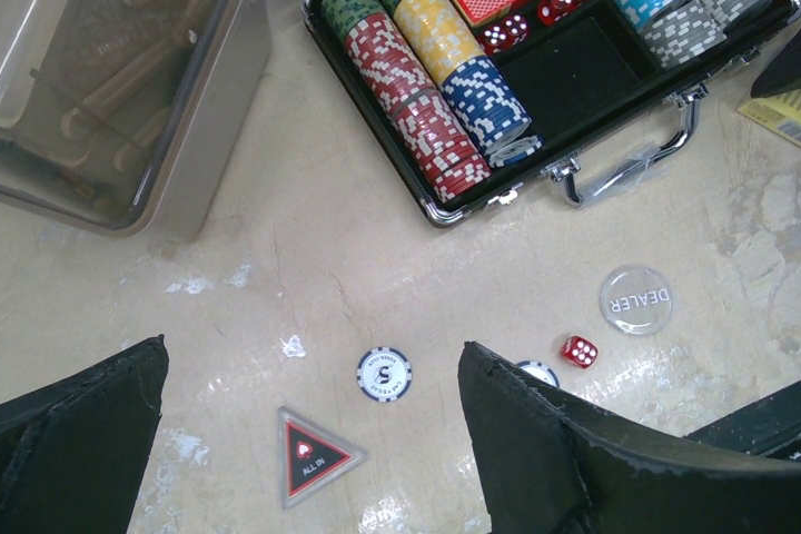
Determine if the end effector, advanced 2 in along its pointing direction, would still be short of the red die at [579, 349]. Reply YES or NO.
YES.
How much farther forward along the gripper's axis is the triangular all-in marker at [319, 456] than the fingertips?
Something like 4.8 cm.
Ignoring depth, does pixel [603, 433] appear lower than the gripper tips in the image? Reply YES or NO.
YES.
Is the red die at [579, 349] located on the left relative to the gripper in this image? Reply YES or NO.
NO.
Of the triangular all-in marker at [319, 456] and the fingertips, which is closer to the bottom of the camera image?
The triangular all-in marker at [319, 456] is closer to the bottom edge than the fingertips.
